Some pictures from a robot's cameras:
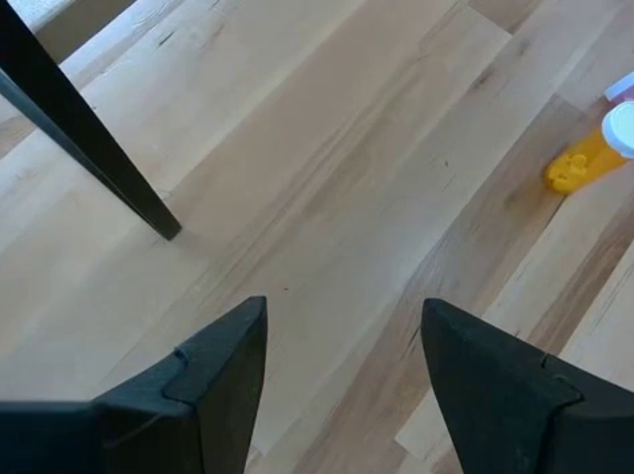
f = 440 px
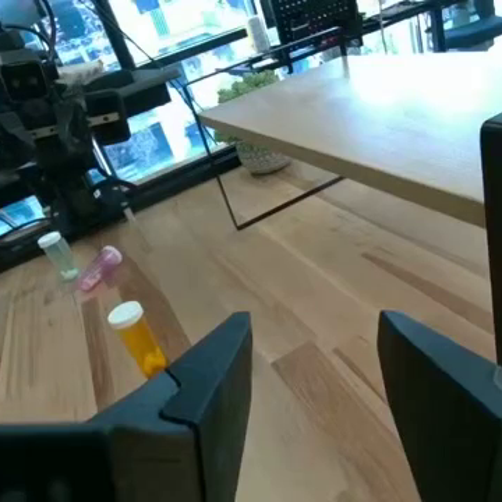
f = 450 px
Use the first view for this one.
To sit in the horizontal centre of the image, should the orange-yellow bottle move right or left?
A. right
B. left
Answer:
B. left
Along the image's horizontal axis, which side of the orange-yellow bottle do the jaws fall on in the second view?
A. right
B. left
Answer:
A. right
